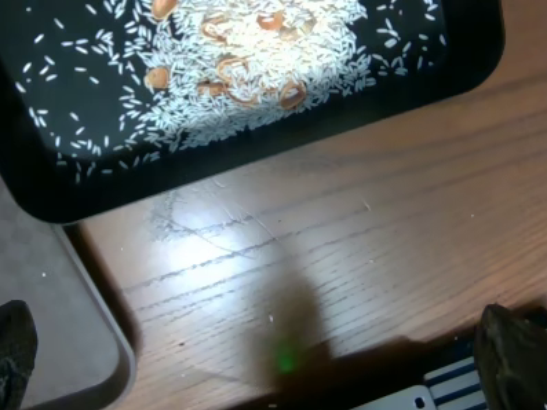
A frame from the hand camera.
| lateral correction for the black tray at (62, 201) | left: 11 centimeters |
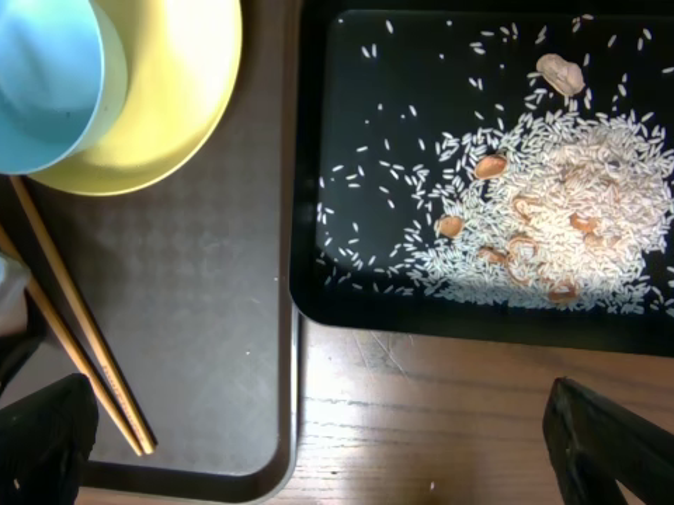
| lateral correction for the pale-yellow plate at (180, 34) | left: 8 centimeters |
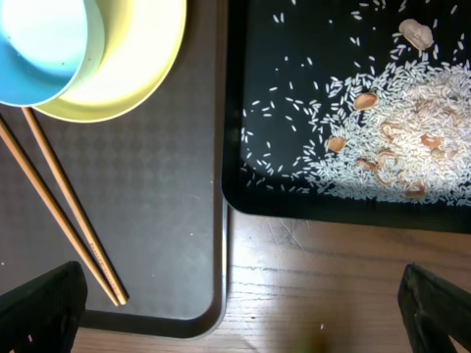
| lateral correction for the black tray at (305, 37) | right: 5 centimeters |
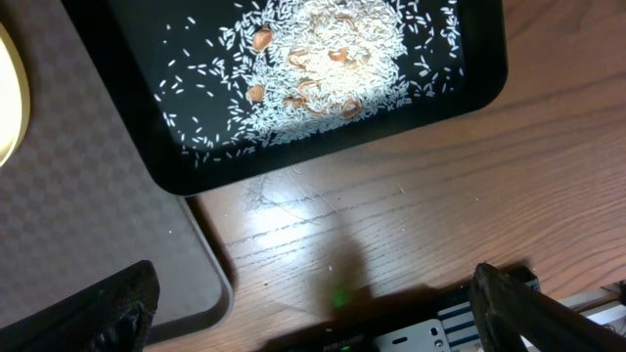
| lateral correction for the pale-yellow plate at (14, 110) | left: 24 centimeters |
